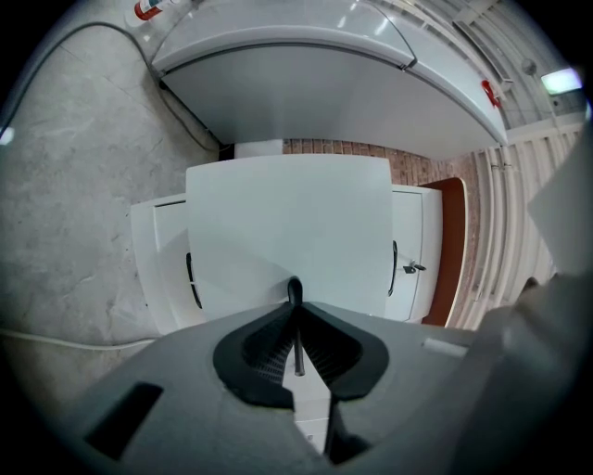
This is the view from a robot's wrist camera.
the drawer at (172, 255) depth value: 212 mm
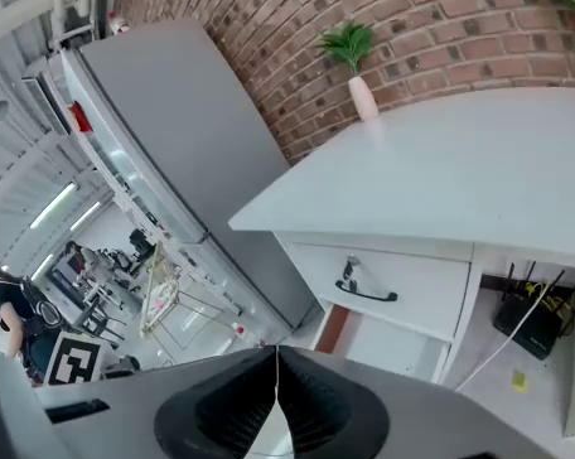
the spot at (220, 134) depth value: 651 mm
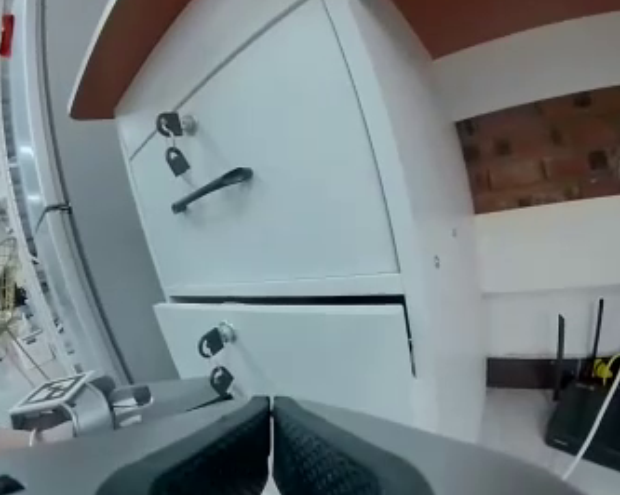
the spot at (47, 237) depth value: 500 mm
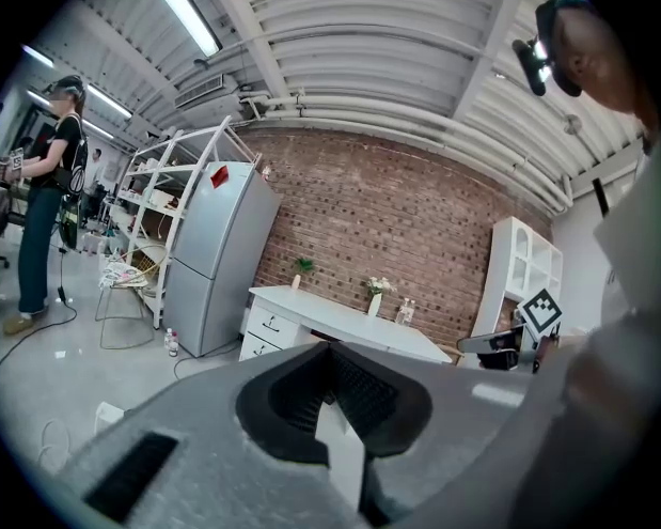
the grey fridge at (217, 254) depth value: 909 mm
